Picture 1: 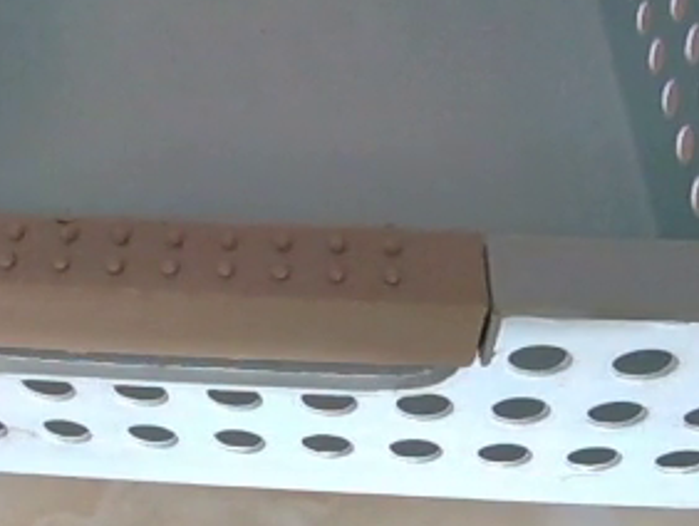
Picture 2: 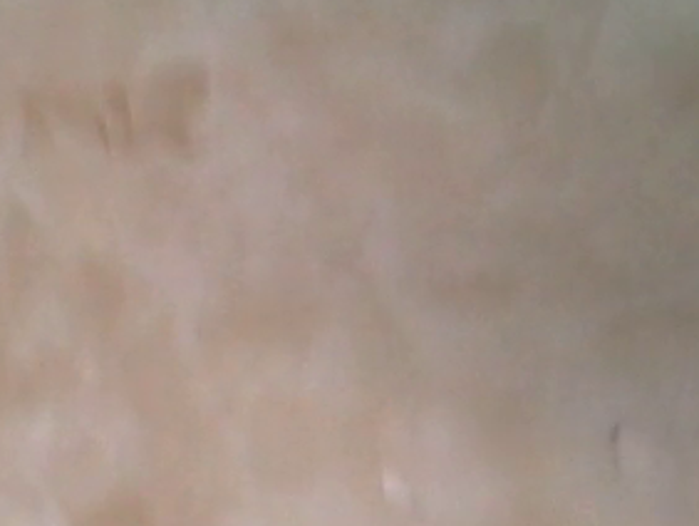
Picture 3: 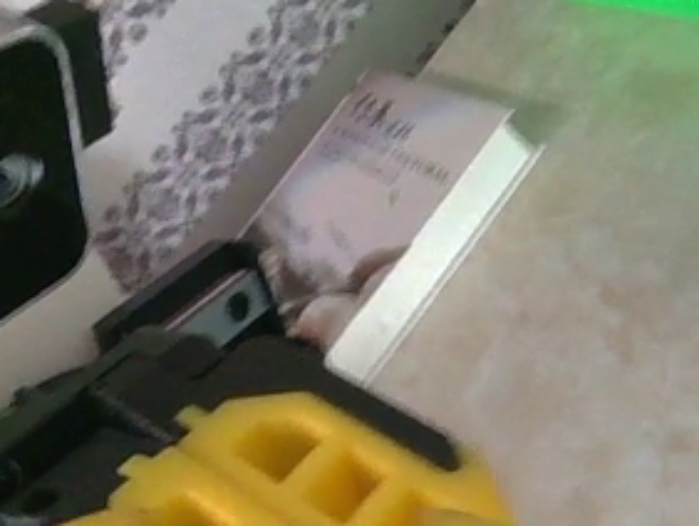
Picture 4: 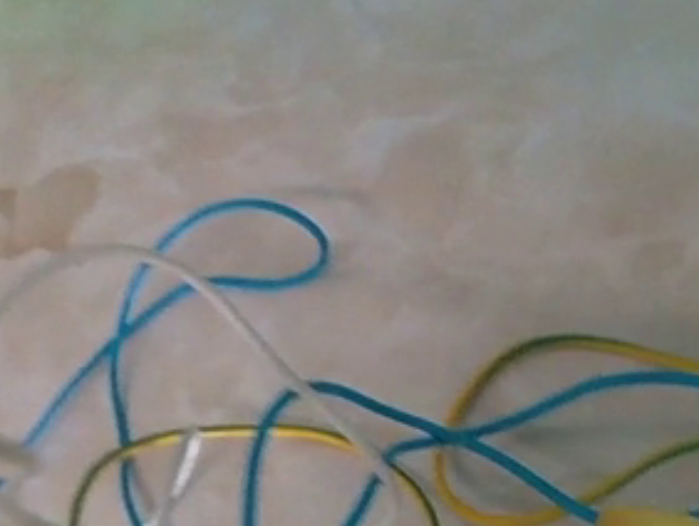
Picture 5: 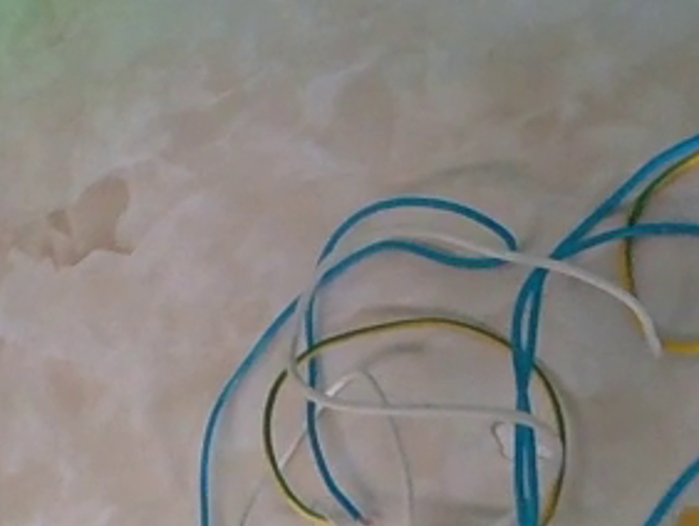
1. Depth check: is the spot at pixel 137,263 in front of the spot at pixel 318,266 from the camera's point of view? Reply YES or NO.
NO
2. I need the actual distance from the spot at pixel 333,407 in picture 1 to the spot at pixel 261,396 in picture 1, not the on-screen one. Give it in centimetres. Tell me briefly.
Straight line: 1.2 centimetres.
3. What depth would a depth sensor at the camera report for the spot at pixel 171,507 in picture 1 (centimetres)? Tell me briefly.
Depth: 18.2 centimetres.
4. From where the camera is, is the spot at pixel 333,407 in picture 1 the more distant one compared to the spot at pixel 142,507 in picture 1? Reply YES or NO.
NO
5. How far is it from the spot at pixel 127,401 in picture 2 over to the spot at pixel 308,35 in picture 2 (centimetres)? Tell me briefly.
10.8 centimetres or so.
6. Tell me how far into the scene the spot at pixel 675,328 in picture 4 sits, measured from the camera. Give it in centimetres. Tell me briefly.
About 16.1 centimetres from the camera.
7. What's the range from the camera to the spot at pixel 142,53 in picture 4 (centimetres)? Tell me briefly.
I'd say 25.3 centimetres.
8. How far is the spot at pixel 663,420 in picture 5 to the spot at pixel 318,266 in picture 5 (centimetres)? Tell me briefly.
Roughly 9.1 centimetres in a straight line.
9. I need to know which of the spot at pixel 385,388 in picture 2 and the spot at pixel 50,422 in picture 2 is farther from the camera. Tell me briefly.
Farther: the spot at pixel 50,422 in picture 2
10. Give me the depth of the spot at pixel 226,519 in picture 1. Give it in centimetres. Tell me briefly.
Its depth is about 18.1 centimetres.
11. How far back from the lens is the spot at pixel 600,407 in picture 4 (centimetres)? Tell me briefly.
Maybe 16.2 centimetres.
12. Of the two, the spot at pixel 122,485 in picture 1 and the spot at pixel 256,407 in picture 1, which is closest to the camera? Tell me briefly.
The spot at pixel 256,407 in picture 1 is the nearer one.
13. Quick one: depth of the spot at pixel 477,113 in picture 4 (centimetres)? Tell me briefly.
It's 19.5 centimetres away.
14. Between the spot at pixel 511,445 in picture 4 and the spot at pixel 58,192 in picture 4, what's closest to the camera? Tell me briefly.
Looks like the spot at pixel 511,445 in picture 4.
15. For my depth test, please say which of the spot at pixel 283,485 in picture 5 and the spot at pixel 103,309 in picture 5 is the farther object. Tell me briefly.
the spot at pixel 103,309 in picture 5
